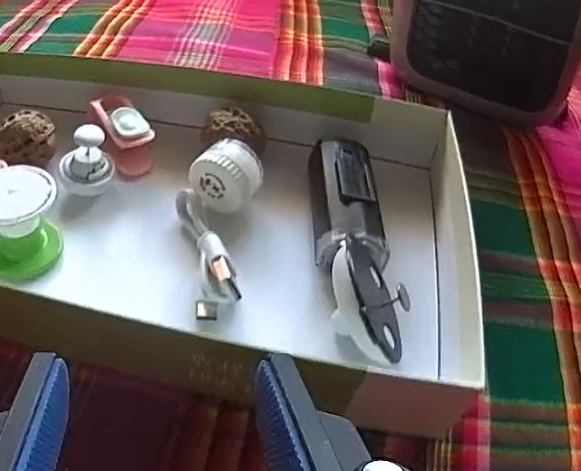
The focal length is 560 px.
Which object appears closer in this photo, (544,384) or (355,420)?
(355,420)

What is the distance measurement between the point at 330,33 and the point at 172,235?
228mm

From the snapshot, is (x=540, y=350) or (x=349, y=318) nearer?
(x=349, y=318)

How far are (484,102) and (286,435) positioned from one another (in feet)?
0.885

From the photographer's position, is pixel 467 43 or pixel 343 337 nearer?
pixel 343 337

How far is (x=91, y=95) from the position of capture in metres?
0.269

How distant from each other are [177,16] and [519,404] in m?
0.332

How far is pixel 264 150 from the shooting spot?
10.55 inches

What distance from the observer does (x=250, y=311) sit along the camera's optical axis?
20.3 centimetres

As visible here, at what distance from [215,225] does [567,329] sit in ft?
0.524

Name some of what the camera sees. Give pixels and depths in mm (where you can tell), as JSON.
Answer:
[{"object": "green-and-white spool", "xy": [21, 218], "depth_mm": 176}, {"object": "USB cable", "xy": [215, 266]}]

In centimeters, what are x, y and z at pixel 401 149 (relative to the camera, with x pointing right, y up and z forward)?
(5.6, 4.1, 26.9)

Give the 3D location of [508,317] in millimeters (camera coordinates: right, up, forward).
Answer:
(92, -33, 219)

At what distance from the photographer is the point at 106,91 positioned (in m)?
0.266

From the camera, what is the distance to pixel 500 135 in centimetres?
31.4

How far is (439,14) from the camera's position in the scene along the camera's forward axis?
0.289 m

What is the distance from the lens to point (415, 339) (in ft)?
0.667

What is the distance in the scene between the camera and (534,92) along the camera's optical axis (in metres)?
0.294
